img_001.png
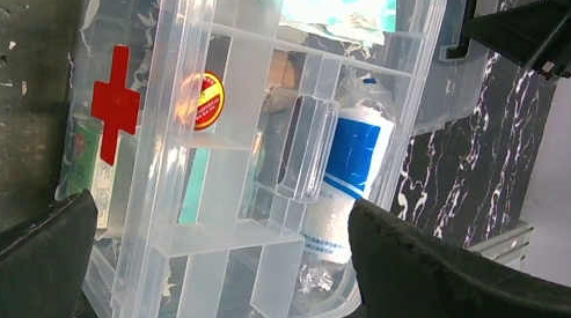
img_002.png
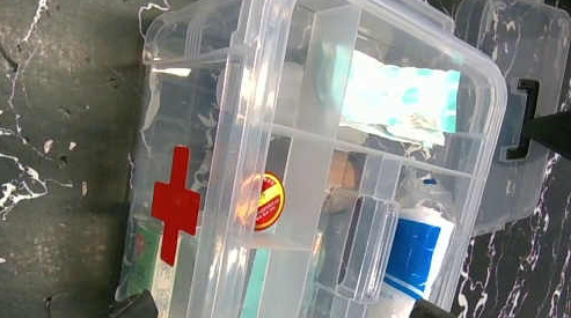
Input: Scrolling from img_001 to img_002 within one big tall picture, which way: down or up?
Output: up
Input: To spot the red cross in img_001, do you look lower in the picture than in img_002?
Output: no
